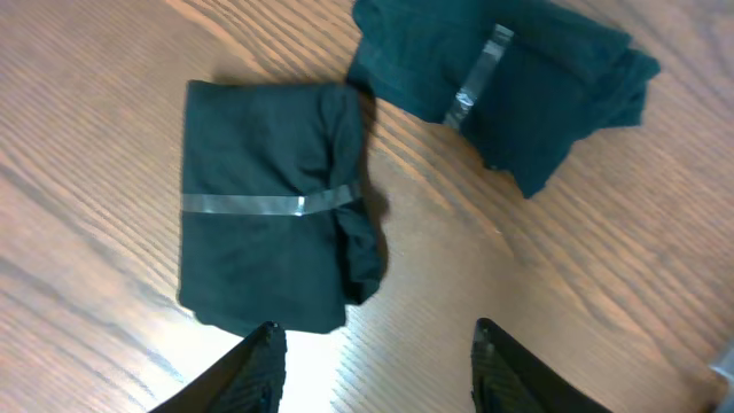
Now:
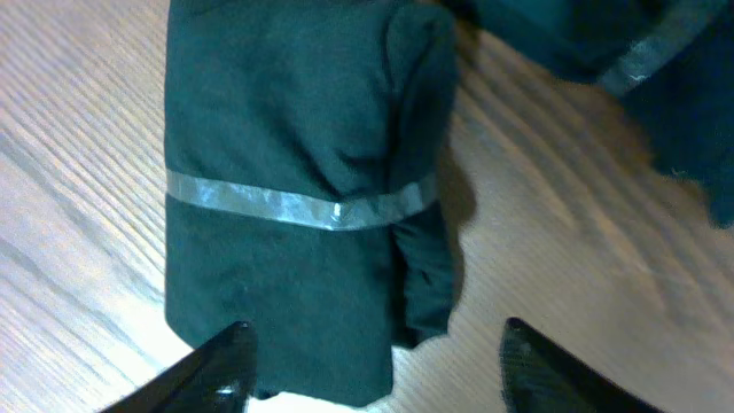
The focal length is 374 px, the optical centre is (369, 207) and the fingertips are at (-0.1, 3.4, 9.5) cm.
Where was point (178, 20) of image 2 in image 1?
[195, 101]
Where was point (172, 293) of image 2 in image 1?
[187, 277]
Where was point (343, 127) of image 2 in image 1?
[300, 154]
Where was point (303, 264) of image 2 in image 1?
[280, 241]
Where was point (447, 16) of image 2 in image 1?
[353, 91]
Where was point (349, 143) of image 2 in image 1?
[305, 163]
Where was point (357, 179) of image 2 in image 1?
[311, 182]
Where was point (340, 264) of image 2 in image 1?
[304, 236]
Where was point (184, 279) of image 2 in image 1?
[197, 266]
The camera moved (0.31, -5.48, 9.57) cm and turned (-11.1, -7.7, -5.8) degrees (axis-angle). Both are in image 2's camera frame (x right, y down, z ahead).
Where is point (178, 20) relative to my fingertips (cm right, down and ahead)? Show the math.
Match in image 1: (195, 101)
Lens distortion: small
With the camera's turn undone = (195, 101) rotated by (11.1, 7.7, 5.8) degrees = (257, 9)
Parallax in x = 257 − 178 = 79 px
Pixels from centre = 257 − 369 = -112 px
Depth = (focal length × move right − pixels from centre × move ahead) ÷ parallax = (374 × 0.31 − (-112) × 9.57) ÷ 79 = (115.94 − (-1071.84)) ÷ 79 = 1187.78 ÷ 79 = 15.0 cm
Right of the camera ≈ -7.7 cm
Down from the camera ≈ -7.6 cm
From the fingertips = (right, down, depth) − fingertips = (-7.7, -7.6, 15.0) − (-0.1, 3.4, 9.5) = (-7.6, -11.0, 5.5) cm
Would closing now pinch that exact spot? no
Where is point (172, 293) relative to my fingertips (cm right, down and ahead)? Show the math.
Match in image 1: (187, 277)
Lens distortion: small
With the camera's turn undone = (187, 277) rotated by (11.1, 7.7, 5.8) degrees = (245, 187)
Parallax in y = 187 − 293 = -106 px
Pixels from centre = 187 − 207 = -20 px
Depth = (focal length × move down − pixels from centre × move ahead) ÷ parallax = (374 × (-5.48) − (-20) × 9.57) ÷ (-106) = (-2049.52 − (-191.4)) ÷ (-106) = -1858.12 ÷ (-106) = 17.5 cm
Right of the camera = (x − centre x) × depth ÷ focal length = (172 − 369) × 17.5 ÷ 374 = -9.2 cm
Down from the camera = (y − centre y) × depth ÷ focal length = (293 − 207) × 17.5 ÷ 374 = 4.0 cm
From the fingertips = (right, down, depth) − fingertips = (-9.2, 4.0, 17.5) − (-0.1, 3.4, 9.5) = (-9.1, 0.6, 8.0) cm
Would closing now pinch that exact spot? no
